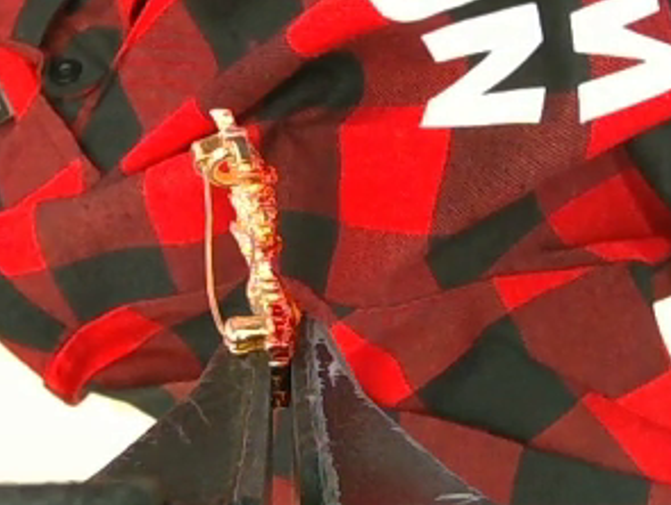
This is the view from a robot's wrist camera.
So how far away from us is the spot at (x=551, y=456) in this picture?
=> Maybe 0.279 m.
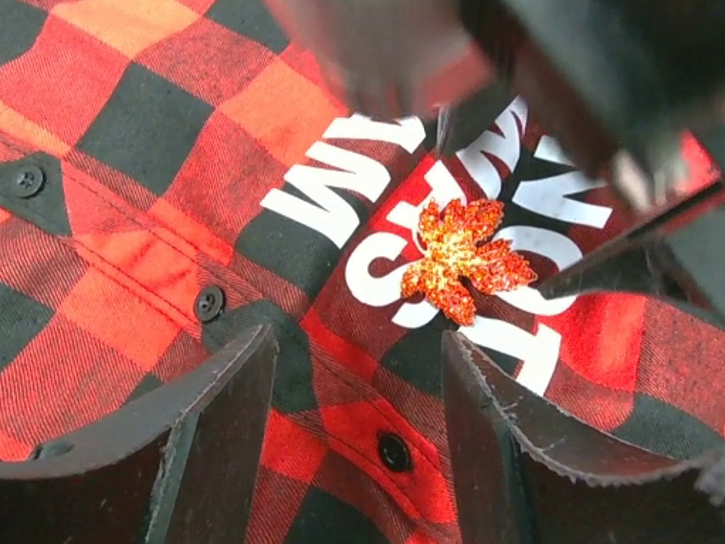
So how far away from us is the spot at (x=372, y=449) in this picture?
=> Maybe 0.186 m.
